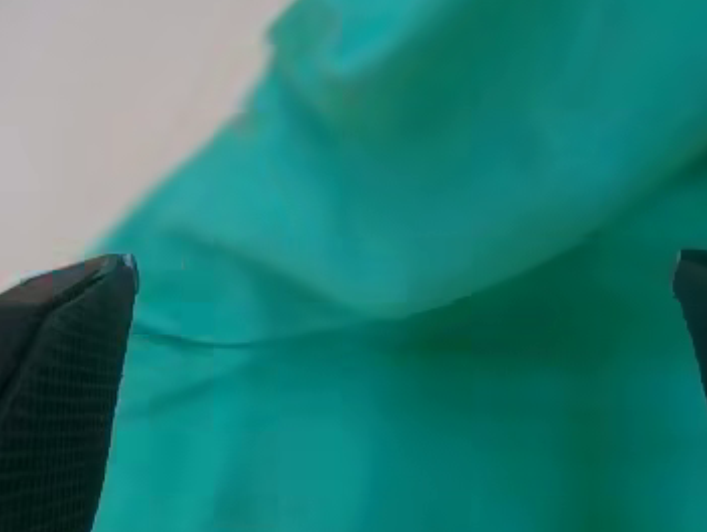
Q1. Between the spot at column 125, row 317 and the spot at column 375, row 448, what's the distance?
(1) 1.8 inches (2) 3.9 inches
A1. (2) 3.9 inches

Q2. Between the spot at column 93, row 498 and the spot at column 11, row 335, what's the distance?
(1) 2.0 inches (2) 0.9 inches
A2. (2) 0.9 inches

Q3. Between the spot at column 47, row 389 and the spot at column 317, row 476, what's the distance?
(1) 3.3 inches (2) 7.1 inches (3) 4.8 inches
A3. (3) 4.8 inches

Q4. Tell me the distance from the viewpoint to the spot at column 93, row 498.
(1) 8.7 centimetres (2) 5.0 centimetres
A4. (1) 8.7 centimetres

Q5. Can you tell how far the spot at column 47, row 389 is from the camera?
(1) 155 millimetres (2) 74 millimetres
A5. (2) 74 millimetres

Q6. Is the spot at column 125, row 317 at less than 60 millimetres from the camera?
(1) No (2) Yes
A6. (1) No

